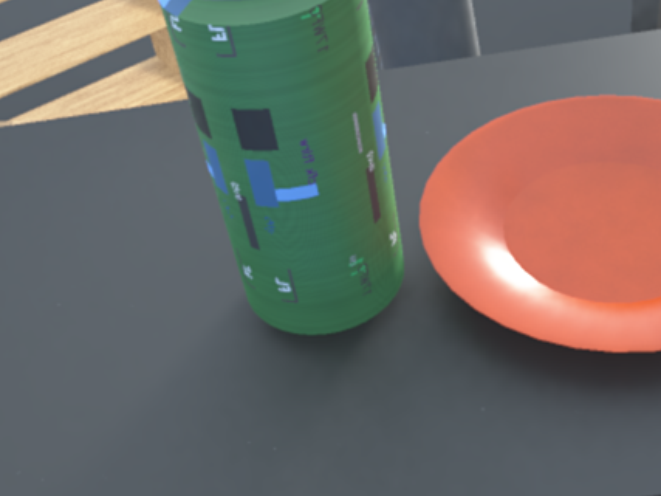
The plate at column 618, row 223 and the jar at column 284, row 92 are 15.6 centimetres apart.
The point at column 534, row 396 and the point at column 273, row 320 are 9.6 centimetres apart.
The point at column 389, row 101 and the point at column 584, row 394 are 19.0 centimetres apart.
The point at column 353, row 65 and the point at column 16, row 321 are 18.2 centimetres apart.
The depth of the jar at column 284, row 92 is 27.5 centimetres.
